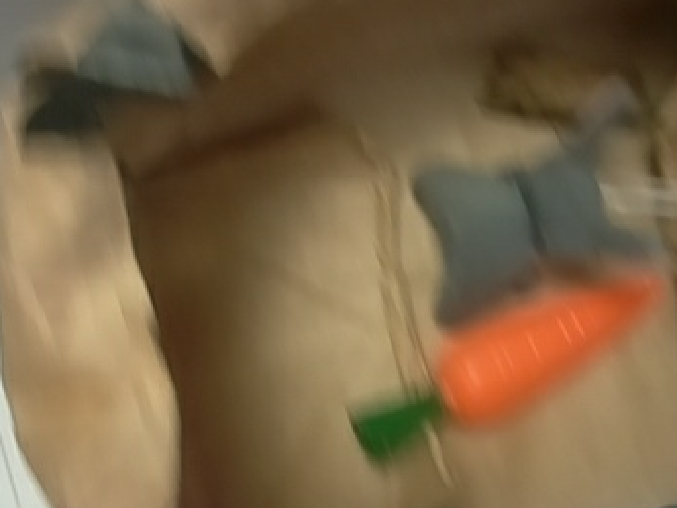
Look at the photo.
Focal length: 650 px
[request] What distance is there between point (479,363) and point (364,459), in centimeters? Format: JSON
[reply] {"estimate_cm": 5.4}
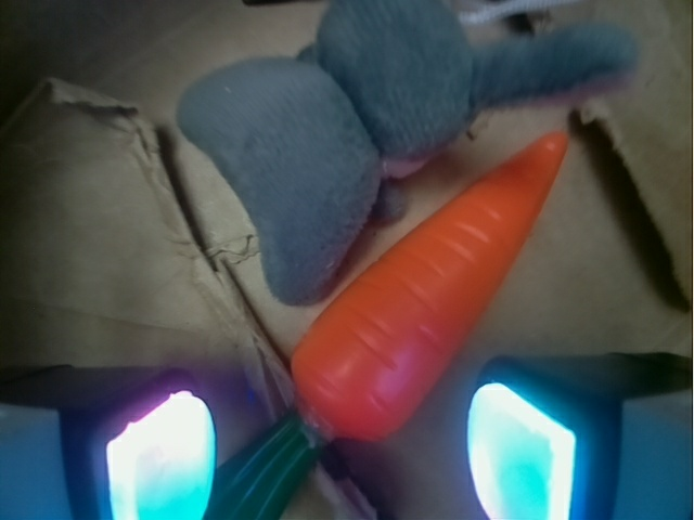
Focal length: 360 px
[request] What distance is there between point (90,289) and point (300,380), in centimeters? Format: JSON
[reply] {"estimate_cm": 6.1}
